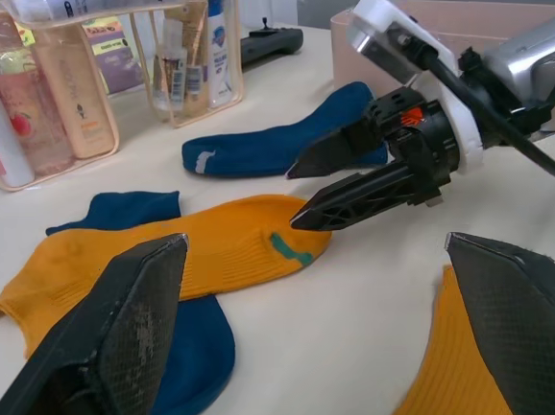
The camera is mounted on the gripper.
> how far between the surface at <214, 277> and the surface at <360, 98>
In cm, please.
22.8 cm
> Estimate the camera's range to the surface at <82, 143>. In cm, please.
37.4 cm
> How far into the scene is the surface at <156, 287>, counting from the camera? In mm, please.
77 mm
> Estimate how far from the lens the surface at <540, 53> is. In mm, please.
193 mm
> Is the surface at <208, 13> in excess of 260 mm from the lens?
Yes
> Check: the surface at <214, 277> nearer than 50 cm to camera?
Yes
